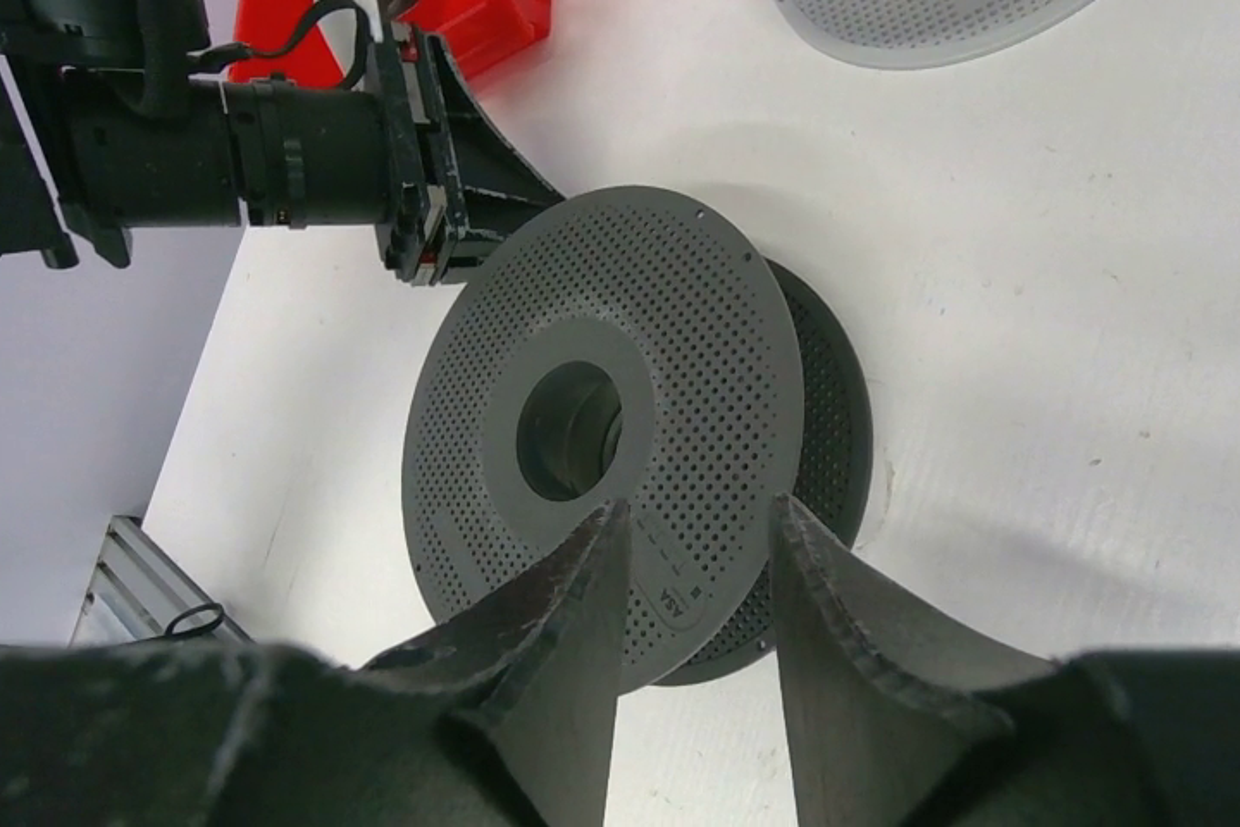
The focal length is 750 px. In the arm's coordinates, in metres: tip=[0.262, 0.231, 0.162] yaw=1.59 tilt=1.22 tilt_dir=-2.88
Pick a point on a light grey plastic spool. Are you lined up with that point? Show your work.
Light grey plastic spool: at (874, 33)
Going straight down, the gripper lands at: (927, 558)
Error right in the image ≈ -0.002 m
Error up in the image ≈ 0.222 m
Image right, in the arm's axes = (cos(yaw), sin(yaw)) = (cos(1.59), sin(1.59)) = (-0.019, 1.000)
Image up, in the arm's axes = (-sin(yaw), cos(yaw)) = (-1.000, -0.019)
Move = error right · image right + error up · image up = -0.002 · (-0.019, 1.000) + 0.222 · (-1.000, -0.019) = (-0.222, -0.006) m
Target = tip + move = (0.262, 0.231) + (-0.222, -0.006) = (0.040, 0.225) m
Length of the move = √((-0.222)² + (-0.006)²) = 0.222 m
Lined up (within 0.02 m)? 0.222 ≥ 0.02, so no
